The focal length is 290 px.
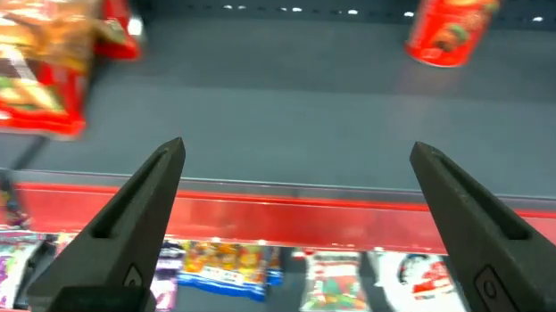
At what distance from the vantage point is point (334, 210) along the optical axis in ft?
0.663

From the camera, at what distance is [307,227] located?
0.685 feet

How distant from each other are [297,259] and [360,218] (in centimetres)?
41.1

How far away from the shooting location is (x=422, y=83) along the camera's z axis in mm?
306

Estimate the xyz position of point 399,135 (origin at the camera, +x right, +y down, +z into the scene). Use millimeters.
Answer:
(102, -17, 249)

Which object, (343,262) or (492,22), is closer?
(492,22)

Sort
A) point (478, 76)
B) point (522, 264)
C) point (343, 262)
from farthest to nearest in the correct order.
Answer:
point (343, 262)
point (478, 76)
point (522, 264)

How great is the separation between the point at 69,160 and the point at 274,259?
1.397 feet

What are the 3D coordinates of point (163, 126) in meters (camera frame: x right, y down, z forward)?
(-0.098, -0.025, 0.253)

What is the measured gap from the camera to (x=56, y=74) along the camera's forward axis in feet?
0.825

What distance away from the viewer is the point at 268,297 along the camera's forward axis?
1.762 feet

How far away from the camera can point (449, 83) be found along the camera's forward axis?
0.307 m

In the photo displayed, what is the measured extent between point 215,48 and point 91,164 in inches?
7.77

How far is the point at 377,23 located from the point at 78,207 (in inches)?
15.88

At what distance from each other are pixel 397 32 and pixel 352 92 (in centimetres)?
15.8

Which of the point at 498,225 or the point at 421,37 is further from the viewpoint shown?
the point at 421,37

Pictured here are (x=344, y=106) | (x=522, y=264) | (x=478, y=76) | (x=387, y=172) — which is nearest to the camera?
(x=522, y=264)

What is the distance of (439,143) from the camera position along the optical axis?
0.243 m

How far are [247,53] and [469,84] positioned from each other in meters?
0.241

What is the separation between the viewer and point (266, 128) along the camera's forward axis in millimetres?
252

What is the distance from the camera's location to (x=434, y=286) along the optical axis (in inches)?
20.10

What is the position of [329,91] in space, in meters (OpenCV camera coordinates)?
(0.051, -0.063, 0.292)

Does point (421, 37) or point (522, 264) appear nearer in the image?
point (522, 264)
